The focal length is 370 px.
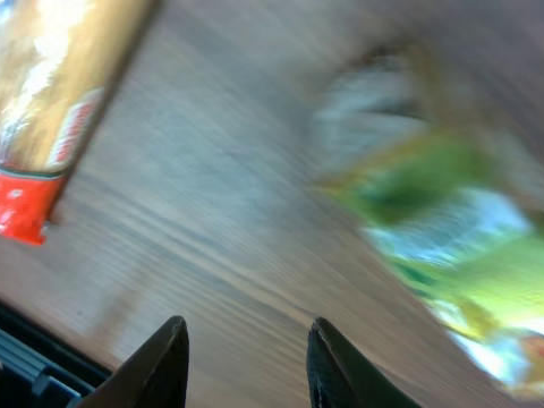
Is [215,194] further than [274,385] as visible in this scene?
No

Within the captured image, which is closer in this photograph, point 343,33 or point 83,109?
point 343,33

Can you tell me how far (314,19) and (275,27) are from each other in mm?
14

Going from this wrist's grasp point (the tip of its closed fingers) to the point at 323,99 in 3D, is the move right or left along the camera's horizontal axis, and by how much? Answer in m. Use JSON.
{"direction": "right", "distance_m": 0.027}

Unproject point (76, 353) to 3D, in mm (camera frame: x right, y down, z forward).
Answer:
(-175, 134, 316)

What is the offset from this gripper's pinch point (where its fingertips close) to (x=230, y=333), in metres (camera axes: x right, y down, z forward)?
(-0.021, 0.052, 0.150)

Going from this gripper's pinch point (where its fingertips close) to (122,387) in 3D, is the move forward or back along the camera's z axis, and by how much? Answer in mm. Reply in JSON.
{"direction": "back", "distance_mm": 36}

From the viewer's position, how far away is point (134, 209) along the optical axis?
20.3 centimetres

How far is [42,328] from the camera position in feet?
1.012

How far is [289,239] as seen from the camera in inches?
7.46

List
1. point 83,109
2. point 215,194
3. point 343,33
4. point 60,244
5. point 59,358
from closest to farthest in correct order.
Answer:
1. point 343,33
2. point 83,109
3. point 215,194
4. point 60,244
5. point 59,358

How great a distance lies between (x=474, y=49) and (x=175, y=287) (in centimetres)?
19.8

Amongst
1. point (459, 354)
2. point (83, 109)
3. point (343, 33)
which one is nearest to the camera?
point (343, 33)

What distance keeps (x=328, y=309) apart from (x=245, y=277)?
5.0cm

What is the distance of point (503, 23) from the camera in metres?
0.121

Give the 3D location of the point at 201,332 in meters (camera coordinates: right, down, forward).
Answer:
(-0.050, 0.090, 0.253)

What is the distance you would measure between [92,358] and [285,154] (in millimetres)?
277

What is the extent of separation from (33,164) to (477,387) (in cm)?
26.6

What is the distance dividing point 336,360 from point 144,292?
0.662 ft

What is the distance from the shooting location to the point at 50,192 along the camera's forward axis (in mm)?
191

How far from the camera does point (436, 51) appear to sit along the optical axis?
0.129m

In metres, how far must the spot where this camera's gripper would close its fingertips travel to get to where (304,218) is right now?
0.092

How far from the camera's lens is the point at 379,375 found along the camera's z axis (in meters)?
0.066

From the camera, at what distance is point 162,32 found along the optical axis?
145 mm

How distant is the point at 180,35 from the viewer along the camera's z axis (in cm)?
14.4

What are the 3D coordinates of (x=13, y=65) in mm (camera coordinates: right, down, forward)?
(-99, -53, 132)

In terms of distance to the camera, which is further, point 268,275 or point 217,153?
point 268,275
